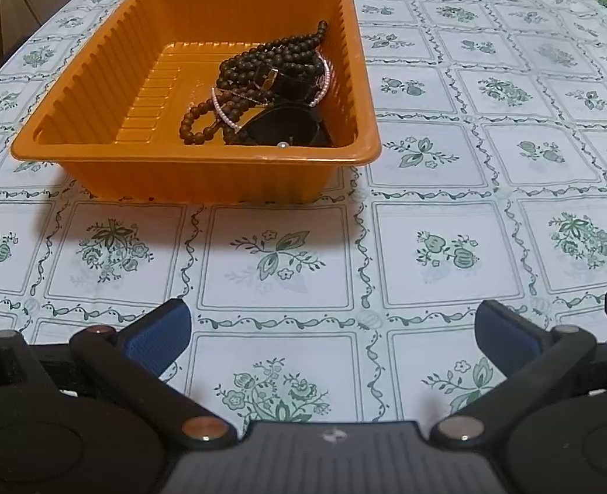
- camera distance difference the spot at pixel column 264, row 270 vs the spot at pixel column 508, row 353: 129mm
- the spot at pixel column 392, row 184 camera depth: 277mm
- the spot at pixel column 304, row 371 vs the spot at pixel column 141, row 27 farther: the spot at pixel column 141, row 27
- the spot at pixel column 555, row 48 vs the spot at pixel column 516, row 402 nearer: the spot at pixel column 516, row 402
